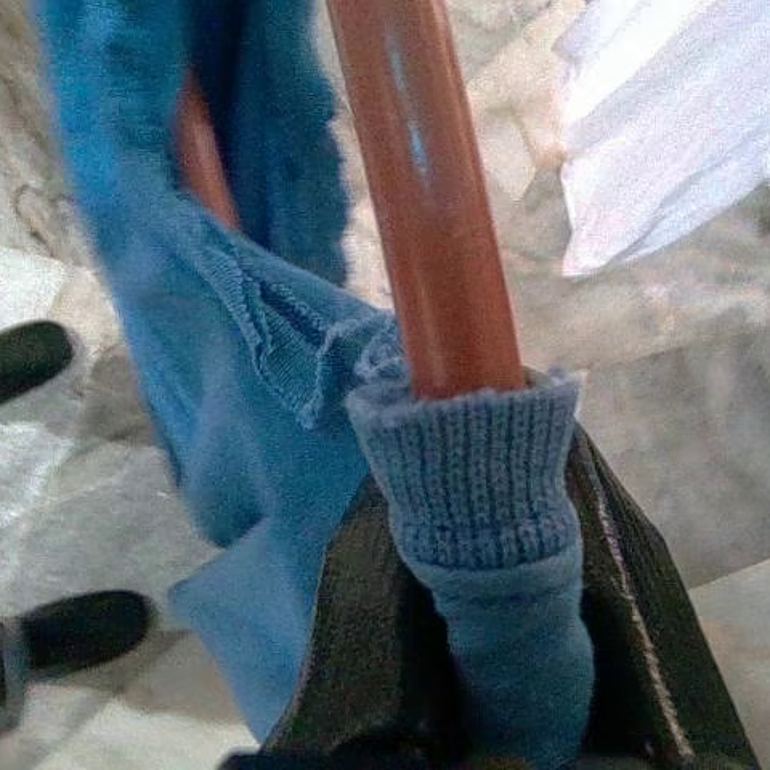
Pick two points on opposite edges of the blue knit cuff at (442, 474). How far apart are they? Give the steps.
Real span ≈ 1.7 cm
Edge pixels: (375, 476), (561, 473)
Apparent span = √((561 − 375)² + (476 − 473)²) = 186 px
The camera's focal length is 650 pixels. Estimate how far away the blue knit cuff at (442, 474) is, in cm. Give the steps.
Distance from the camera = focal length × real span / apparent span = 650 × 1.7 / 186 = 5.9 cm
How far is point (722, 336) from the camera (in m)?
0.90
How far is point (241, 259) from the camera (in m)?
0.11
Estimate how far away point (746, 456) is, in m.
0.86
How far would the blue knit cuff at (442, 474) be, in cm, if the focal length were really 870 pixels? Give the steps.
Distance from the camera = focal length × real span / apparent span = 870 × 1.7 / 186 = 8.0 cm
